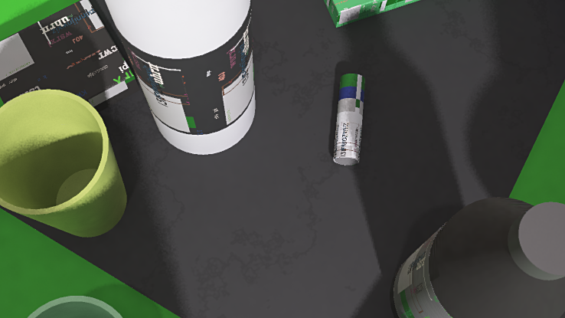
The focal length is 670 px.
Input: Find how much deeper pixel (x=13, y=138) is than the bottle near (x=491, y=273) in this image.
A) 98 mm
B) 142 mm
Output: A) 98 mm
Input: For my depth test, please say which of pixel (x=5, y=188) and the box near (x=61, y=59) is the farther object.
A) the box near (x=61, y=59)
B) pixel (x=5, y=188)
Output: A) the box near (x=61, y=59)
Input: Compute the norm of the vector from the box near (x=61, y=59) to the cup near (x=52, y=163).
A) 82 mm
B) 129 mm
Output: A) 82 mm
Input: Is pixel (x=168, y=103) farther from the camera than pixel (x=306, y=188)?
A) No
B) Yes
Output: A) No
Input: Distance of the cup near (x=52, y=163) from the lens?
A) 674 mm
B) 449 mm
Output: B) 449 mm
